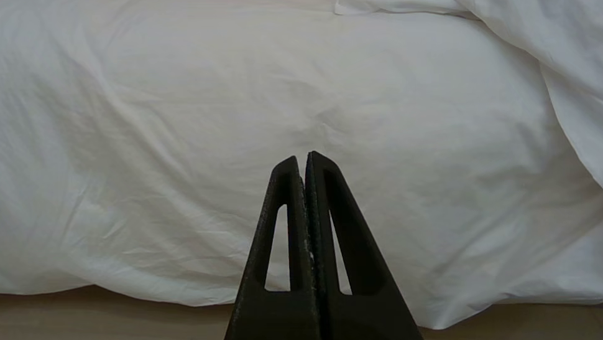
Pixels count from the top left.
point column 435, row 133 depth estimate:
53.1 cm.
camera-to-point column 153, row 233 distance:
58.7 cm.
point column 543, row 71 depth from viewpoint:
52.0 cm.
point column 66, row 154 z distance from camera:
54.3 cm.
